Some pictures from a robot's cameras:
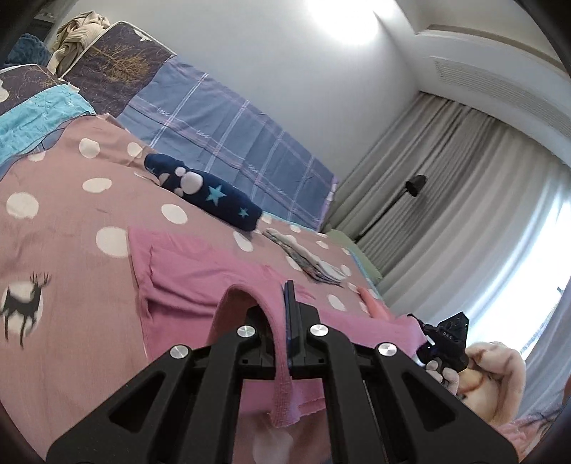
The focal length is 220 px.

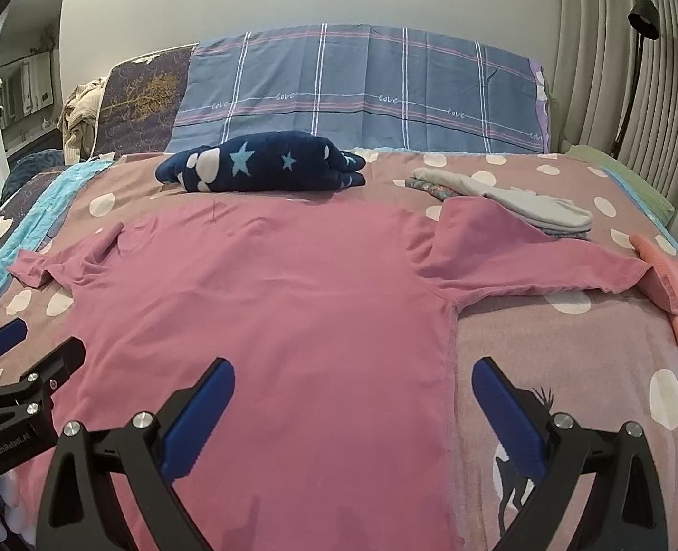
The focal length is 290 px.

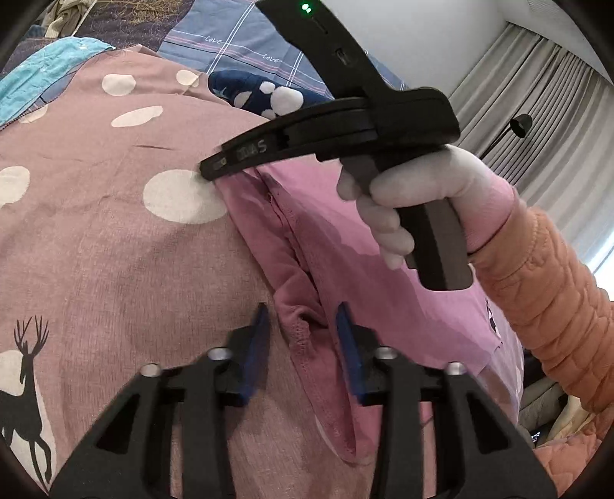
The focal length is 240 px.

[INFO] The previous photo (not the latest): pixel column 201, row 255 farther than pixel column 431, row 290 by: 0.05 m.
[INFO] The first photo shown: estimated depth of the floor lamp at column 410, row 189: 1.29 m.
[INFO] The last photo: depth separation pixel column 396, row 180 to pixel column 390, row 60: 0.87 m.
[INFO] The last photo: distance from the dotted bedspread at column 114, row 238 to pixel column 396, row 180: 0.15 m.
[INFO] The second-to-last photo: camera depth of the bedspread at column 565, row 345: 0.20 m.
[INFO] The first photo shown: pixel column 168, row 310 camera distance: 0.24 m.
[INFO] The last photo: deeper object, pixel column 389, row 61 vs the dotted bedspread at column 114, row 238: Pixel column 389, row 61.
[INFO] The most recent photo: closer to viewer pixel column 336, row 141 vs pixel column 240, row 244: Pixel column 336, row 141.
